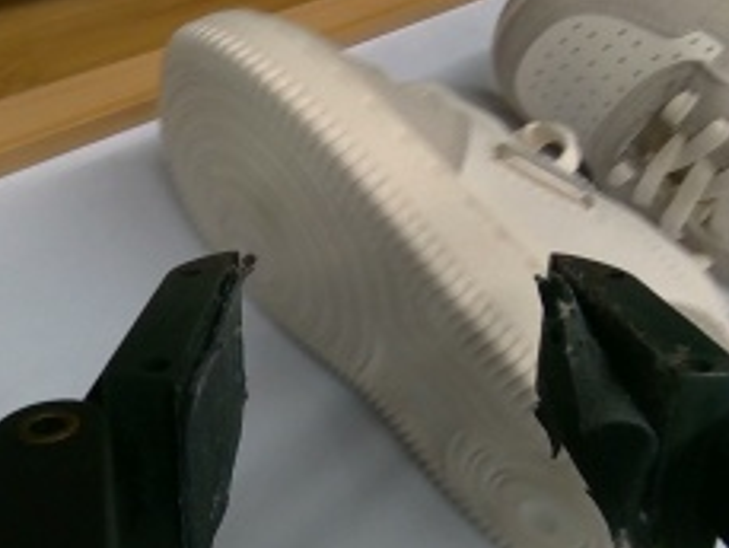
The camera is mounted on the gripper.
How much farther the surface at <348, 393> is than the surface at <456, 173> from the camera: 4.3 centimetres.
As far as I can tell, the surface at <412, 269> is 13.5 centimetres from the camera.
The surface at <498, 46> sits 23.9 centimetres from the camera.
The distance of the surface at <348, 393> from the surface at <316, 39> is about 9.0 centimetres.
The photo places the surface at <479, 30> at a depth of 30.0 centimetres.
